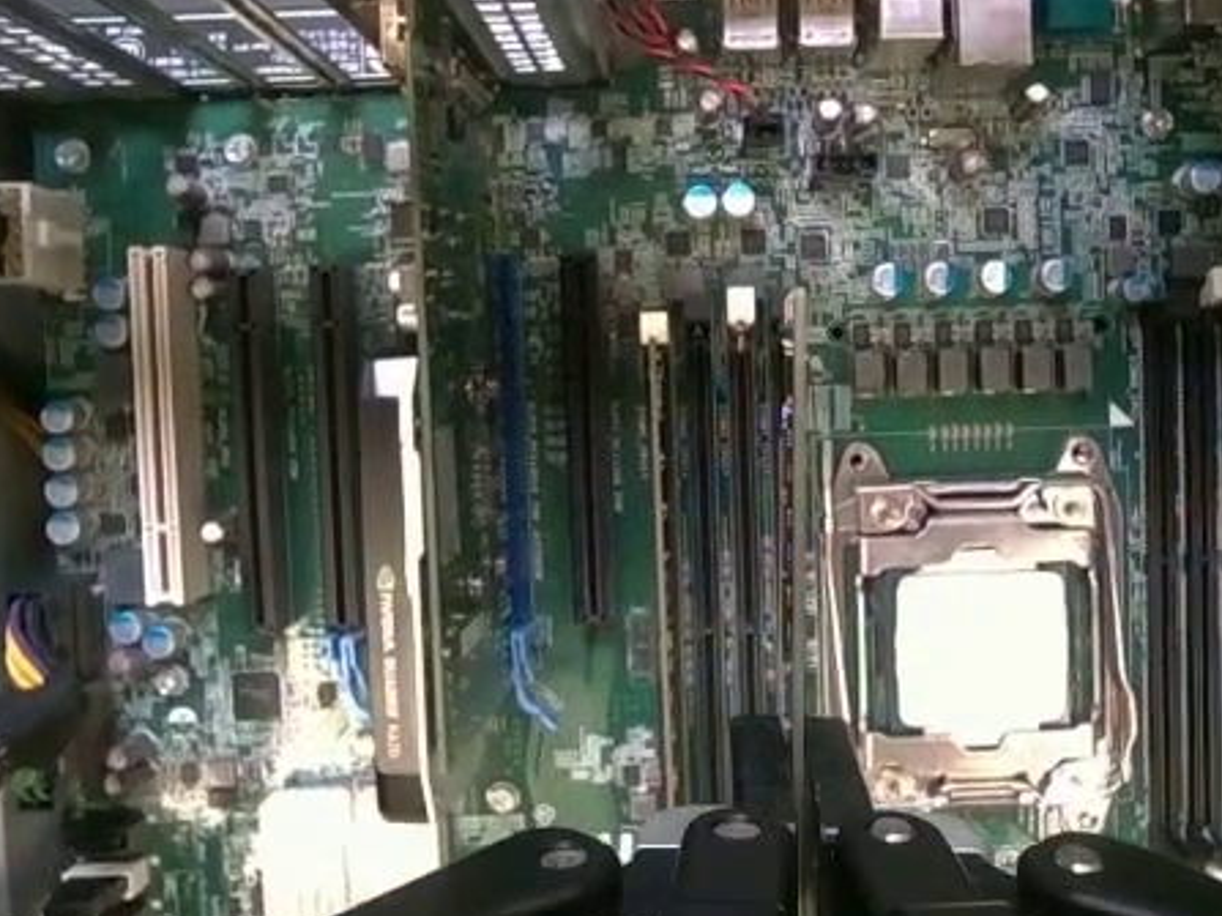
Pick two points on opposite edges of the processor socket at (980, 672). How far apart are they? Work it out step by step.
Actual span: about 8.2 cm
Edges: (976, 482), (983, 804)
Span in pixels = sqrt((983 - 976)^2 + (804 - 482)^2) = 322 px
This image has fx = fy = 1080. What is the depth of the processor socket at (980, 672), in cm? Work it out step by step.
Distance = focal length * actual span / span in pixels = 1080 * 8.2 / 322 = 27.5 cm
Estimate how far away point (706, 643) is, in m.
0.27
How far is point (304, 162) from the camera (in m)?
0.27
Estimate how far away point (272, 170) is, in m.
0.27
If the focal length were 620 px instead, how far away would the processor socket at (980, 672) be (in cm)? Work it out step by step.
Distance = focal length * actual span / span in pixels = 620 * 8.2 / 322 = 15.8 cm
